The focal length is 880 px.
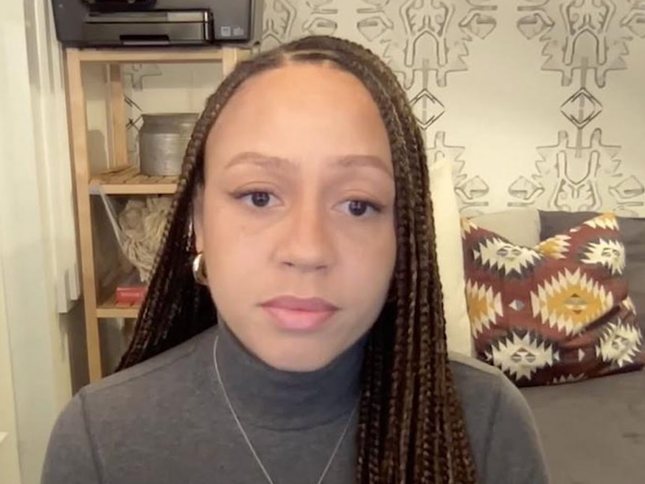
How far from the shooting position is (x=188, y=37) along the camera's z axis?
5.89 ft

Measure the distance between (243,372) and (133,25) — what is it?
44.0 inches

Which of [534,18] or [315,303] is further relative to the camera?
[534,18]

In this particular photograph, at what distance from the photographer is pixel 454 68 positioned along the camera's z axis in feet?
7.37

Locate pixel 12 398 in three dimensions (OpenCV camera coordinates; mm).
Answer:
(-683, 345, 1938)

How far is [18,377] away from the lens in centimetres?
194

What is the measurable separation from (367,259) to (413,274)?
2.7 inches

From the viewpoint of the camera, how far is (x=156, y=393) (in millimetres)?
904

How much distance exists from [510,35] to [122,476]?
1.68 m

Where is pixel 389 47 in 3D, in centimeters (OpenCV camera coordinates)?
(17, -50, 224)

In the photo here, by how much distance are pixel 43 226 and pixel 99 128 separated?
44 centimetres

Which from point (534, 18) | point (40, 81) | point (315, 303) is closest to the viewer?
point (315, 303)

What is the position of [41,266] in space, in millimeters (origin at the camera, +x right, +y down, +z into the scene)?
(-602, 53, 1886)

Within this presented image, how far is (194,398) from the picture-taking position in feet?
2.98

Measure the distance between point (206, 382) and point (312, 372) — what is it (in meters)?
0.13

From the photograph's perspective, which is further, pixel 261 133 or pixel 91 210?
pixel 91 210

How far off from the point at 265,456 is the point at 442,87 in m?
1.55

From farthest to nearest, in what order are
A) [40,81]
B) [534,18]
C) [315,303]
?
[534,18], [40,81], [315,303]

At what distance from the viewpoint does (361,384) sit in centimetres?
92

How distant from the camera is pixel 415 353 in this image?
879mm

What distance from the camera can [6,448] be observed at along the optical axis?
1.85m

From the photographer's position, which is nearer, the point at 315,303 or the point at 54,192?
the point at 315,303

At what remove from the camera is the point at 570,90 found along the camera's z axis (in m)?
2.25
